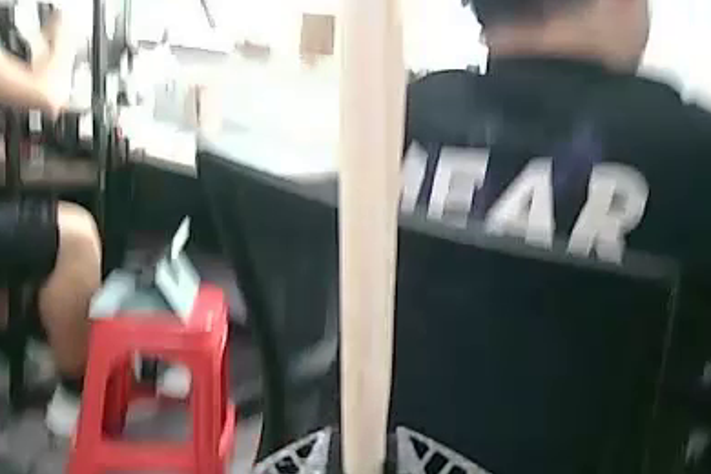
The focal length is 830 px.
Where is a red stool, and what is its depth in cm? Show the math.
Location: (157, 336)
Edge pixels: (84, 393), (226, 393)
Size in pixels = 226 - 84 = 142 px
True size: about 27.1 cm
Distance from the camera = focal length * true size / size in pixels = 830 * 27.1 / 142 = 158.4 cm
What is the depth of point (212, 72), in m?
2.26
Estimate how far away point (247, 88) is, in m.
2.23
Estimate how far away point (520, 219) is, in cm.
67.1
